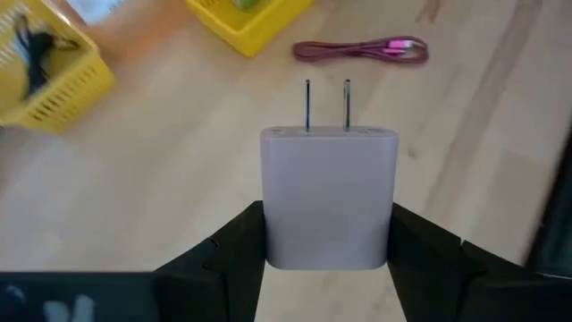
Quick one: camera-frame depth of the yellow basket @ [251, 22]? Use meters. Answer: 0.28m
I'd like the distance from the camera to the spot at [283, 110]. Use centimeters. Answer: 31cm
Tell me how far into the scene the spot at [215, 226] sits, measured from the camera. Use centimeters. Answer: 27cm
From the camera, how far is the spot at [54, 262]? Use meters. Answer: 0.26m
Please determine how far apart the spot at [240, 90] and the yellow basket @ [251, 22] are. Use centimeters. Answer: 7cm
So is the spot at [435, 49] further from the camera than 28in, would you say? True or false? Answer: false
